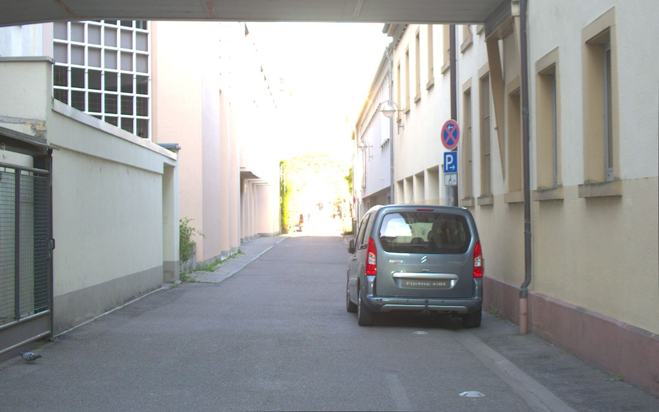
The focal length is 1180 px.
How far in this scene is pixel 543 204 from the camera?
14.9 metres

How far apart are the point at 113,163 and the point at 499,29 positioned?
6.21 meters

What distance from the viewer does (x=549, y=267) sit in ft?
49.5

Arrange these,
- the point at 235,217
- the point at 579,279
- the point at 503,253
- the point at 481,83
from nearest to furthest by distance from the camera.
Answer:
1. the point at 579,279
2. the point at 503,253
3. the point at 481,83
4. the point at 235,217

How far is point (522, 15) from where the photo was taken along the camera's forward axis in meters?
15.6

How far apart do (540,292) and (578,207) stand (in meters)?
2.74

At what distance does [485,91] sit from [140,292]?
23.4 ft

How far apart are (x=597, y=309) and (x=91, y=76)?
24.5 meters

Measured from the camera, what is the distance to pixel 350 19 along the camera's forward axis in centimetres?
1711

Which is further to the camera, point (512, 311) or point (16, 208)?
point (512, 311)

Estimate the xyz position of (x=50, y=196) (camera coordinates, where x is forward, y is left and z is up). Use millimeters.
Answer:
(14043, 3306, 60)

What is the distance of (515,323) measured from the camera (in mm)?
17530

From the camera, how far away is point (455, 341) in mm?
15847

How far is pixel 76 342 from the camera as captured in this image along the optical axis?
14745 millimetres

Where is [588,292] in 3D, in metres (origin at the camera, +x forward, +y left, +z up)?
(12.79, -2.84, -0.98)

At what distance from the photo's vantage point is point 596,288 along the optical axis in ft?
40.4

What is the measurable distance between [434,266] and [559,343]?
2848mm

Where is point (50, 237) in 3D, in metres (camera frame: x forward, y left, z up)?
(14.10, 3.31, -0.42)

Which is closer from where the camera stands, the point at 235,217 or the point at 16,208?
the point at 16,208

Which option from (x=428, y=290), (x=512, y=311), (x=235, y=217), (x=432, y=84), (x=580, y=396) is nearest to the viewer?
(x=580, y=396)

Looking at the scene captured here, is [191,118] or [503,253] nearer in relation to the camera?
[503,253]

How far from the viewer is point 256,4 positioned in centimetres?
1592

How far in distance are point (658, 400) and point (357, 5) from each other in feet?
25.8
